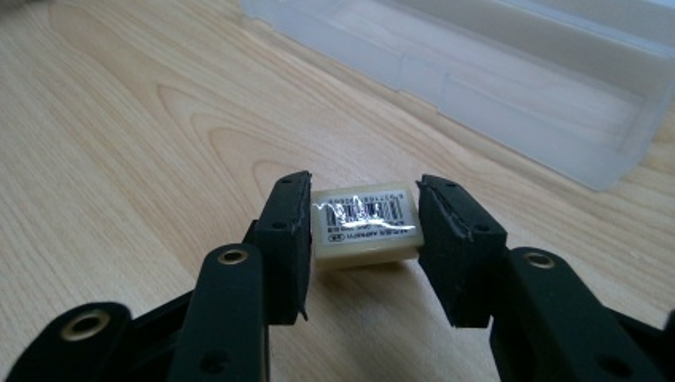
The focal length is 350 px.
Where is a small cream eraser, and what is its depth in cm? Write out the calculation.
Location: (363, 223)
Endpoints: (312, 231), (417, 219)
Size in pixels = √((417 − 312)² + (231 − 219)²) = 106 px
Physical size ≈ 2.8 cm
Depth = focal length × physical size / size in pixels = 350 × 2.8 / 106 = 9.2 cm
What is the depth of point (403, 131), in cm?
15.3
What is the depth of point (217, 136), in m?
0.154
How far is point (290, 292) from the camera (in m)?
0.075
